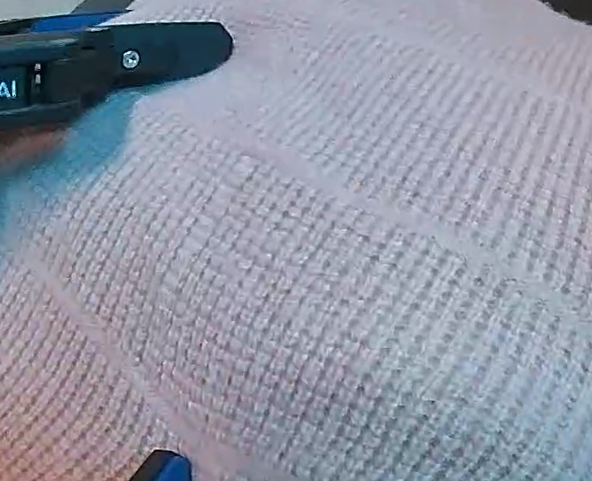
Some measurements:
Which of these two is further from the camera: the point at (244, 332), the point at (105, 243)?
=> the point at (105, 243)
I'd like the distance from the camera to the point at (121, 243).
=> 15.8 centimetres
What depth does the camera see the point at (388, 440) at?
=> 11.5 centimetres
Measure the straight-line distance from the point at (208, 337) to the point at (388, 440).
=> 5.3 centimetres
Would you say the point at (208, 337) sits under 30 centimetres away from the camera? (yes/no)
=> yes
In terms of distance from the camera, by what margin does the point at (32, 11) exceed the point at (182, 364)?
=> 106.8 centimetres
